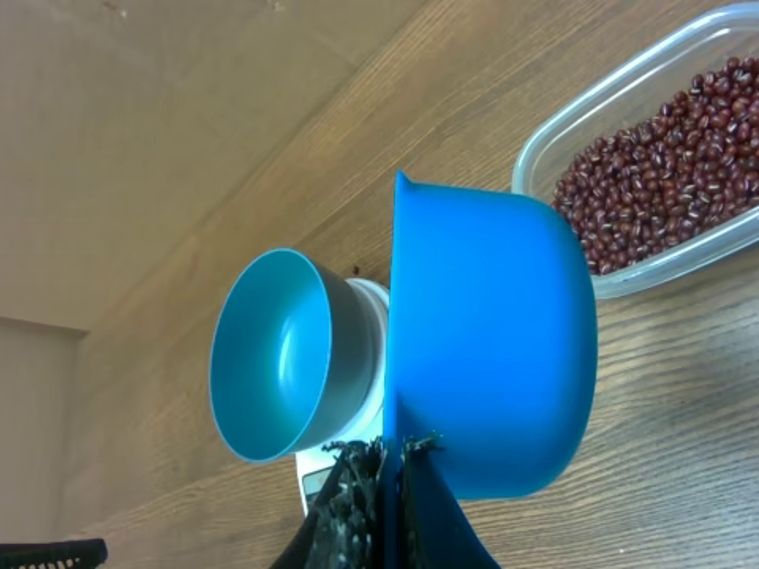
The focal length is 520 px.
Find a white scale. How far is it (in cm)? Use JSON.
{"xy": [366, 421], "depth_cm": 40.5}
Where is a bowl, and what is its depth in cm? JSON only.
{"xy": [756, 29], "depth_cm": 24.8}
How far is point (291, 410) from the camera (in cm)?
45.4
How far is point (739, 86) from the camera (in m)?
0.268
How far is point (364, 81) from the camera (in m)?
0.568
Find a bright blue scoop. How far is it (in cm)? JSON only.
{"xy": [492, 308], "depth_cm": 10.3}
